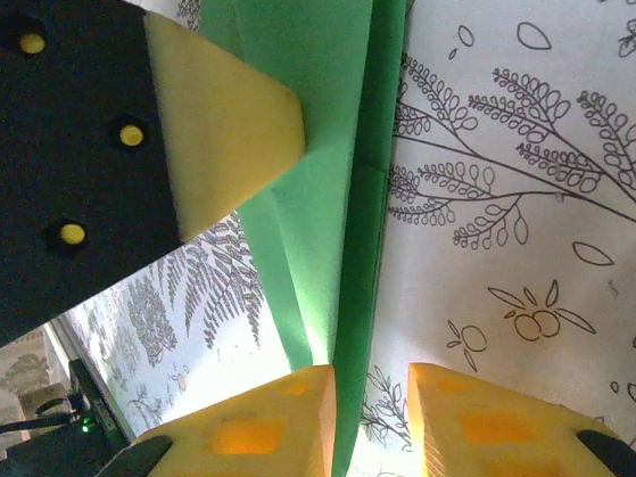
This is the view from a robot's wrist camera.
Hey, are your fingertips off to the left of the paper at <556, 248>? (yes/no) Yes
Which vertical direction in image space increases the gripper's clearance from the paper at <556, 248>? Down
